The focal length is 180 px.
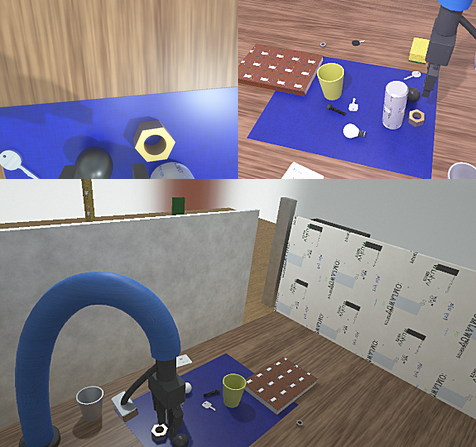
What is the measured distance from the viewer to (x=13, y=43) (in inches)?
7.42

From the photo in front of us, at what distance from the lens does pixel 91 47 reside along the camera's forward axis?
191 millimetres

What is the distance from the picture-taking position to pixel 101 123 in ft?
0.693

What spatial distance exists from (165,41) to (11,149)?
0.224 m

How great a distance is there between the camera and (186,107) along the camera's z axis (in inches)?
8.20

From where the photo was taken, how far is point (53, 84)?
20.0 cm

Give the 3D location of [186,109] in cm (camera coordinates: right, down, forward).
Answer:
(7.8, 2.4, 20.9)

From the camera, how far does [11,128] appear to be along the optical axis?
0.691 ft

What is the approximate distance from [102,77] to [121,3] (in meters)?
0.080

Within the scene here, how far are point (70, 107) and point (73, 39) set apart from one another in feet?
0.252

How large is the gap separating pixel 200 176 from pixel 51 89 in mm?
214

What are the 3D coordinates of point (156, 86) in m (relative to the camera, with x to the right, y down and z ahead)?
(0.042, -0.004, 0.203)

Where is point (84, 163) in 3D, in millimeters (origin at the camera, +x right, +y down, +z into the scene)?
(-36, 76, 183)

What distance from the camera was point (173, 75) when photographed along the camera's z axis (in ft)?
0.656

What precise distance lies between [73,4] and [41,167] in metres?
0.198

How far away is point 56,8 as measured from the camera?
18.1cm

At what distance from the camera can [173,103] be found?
0.679 feet
